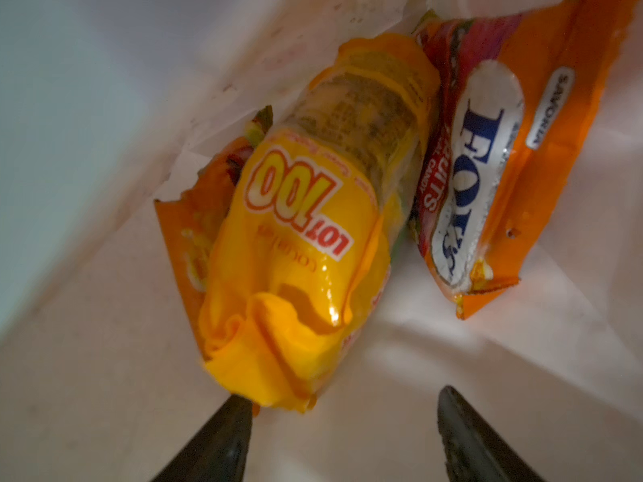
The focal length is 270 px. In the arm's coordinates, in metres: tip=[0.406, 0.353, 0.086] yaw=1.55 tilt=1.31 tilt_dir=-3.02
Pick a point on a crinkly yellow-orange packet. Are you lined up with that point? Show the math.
Crinkly yellow-orange packet: pixel (324, 195)
Where the gripper would land if it went straight down: (402, 439)
Error right in the image ≈ 0.020 m (measured parallel to the ground, though from here the point appears left of the landing spot)
Error up in the image ≈ 0.037 m
Image right, in the arm's axes = (cos(yaw), sin(yaw)) = (cos(1.55), sin(1.55)) = (0.021, 1.000)
Image up, in the arm's axes = (-sin(yaw), cos(yaw)) = (-1.000, 0.021)
Move = error right · image right + error up · image up = 0.020 · (0.021, 1.000) + 0.037 · (-1.000, 0.021) = (-0.037, 0.021) m
Goal = tip + move = (0.406, 0.353) + (-0.037, 0.021) = (0.369, 0.374) m
Length of the move = √((-0.037)² + 0.021²) = 0.043 m
Lined up (within 0.02 m)? 0.043 ≥ 0.02, so no
